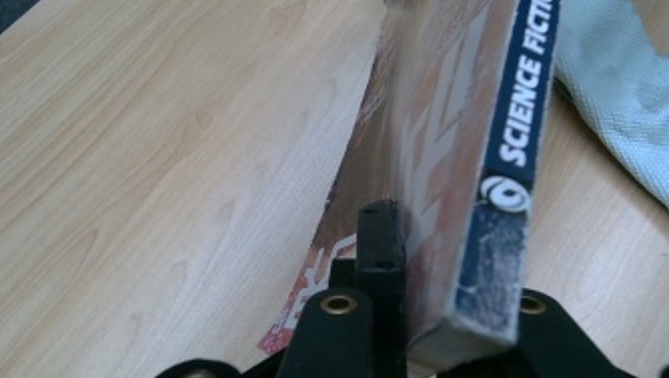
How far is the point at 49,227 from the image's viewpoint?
0.302 meters

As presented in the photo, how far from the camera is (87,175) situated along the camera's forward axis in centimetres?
31.3

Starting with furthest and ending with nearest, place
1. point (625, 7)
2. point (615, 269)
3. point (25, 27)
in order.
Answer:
point (25, 27) → point (625, 7) → point (615, 269)

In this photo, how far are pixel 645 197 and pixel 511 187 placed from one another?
0.286 m

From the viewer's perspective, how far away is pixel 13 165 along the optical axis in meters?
0.320

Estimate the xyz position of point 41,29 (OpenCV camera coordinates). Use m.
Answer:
(-0.229, -0.125, 0.360)

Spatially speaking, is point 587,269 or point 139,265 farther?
point 139,265

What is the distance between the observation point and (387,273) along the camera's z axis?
0.261 ft

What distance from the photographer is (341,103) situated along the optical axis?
1.050 feet

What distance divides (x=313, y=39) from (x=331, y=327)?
0.305m

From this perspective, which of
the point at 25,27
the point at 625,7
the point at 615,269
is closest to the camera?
the point at 615,269

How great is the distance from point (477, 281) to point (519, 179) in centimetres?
1.7

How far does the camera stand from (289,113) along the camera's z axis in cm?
32.0

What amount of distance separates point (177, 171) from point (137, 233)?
49 millimetres

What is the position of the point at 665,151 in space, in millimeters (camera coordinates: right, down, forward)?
(218, -25, 271)

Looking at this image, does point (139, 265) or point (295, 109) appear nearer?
point (139, 265)

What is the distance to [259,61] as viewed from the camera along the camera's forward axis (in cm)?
33.7

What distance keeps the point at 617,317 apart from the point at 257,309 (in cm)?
22.6

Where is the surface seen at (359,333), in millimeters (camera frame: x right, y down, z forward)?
(4, 23, 67)

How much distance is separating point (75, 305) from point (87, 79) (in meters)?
0.169

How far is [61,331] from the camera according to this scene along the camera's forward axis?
27.7 centimetres

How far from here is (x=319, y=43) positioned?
0.339 m

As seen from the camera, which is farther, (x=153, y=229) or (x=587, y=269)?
(x=153, y=229)
